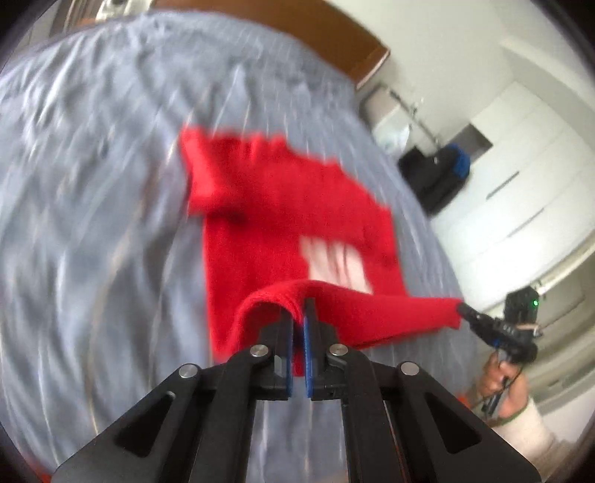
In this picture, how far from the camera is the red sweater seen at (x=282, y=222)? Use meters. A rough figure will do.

approx. 0.27 meters

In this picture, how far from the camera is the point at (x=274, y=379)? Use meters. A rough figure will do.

approx. 0.07 meters

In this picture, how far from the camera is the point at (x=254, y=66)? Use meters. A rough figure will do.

approx. 0.66 meters

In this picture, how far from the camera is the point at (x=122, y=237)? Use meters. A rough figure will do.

approx. 0.16 meters

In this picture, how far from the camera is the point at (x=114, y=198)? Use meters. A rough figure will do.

approx. 0.17 meters

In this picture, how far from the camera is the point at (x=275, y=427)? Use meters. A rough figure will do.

approx. 0.15 meters

